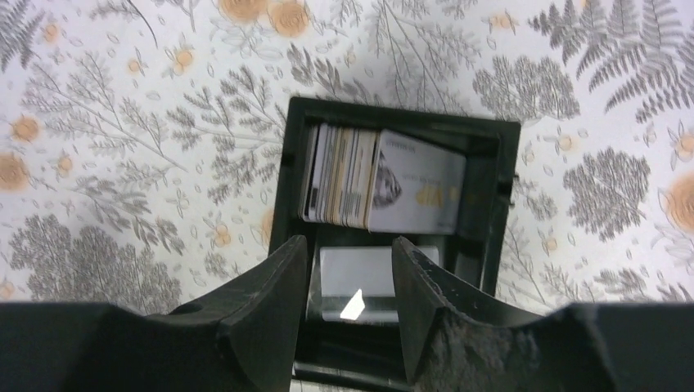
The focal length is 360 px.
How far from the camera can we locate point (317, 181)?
7.81 inches

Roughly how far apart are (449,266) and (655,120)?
175mm

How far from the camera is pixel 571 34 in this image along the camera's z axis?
0.246 meters

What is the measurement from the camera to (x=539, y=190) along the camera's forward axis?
250 mm

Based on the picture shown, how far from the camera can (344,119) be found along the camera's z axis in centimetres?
18.7

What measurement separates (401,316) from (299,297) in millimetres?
37

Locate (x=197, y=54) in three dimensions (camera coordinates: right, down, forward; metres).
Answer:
(-0.118, -0.113, 0.272)

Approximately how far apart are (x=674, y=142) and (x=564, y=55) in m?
0.095

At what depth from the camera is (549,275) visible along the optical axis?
0.822ft

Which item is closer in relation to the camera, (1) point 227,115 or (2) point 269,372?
(2) point 269,372

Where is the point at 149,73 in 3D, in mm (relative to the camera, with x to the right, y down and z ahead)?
(-158, -99, 276)

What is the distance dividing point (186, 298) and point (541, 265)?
0.878 feet

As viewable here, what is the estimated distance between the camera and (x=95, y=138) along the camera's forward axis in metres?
0.281

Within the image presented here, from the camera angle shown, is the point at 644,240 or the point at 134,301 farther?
the point at 134,301

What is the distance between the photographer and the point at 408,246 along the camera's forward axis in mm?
125

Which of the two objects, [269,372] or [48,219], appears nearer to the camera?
[269,372]

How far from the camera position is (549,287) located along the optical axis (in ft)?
0.823
